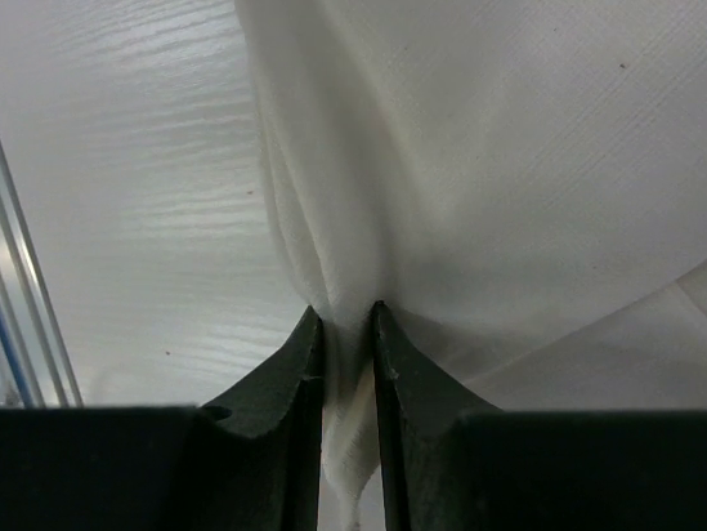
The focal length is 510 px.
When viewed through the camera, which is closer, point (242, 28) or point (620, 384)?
point (620, 384)

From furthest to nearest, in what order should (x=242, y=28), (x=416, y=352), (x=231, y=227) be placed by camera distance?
1. (x=231, y=227)
2. (x=242, y=28)
3. (x=416, y=352)

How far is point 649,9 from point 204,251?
15.2cm

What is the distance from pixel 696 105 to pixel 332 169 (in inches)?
3.34

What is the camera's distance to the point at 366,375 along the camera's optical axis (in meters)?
0.156

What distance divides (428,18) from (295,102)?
4.2cm

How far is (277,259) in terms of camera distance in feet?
0.544

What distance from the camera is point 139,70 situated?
6.86 inches

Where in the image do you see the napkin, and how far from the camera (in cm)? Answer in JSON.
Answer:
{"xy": [526, 137], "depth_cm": 11.3}

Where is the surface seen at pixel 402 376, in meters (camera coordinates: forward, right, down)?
(0.102, 0.010, 0.022)

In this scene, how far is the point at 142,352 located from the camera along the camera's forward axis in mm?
232

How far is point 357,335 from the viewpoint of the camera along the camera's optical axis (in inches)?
5.88

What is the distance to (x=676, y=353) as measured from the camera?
110 millimetres

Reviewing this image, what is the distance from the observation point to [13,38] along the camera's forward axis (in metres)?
0.209

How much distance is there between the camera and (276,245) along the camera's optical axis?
0.527 ft

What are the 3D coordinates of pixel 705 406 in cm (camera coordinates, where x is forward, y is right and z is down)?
(11.1, 7.8, 3.1)

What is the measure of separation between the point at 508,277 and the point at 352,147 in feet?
0.178

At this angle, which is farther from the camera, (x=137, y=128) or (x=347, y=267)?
(x=137, y=128)
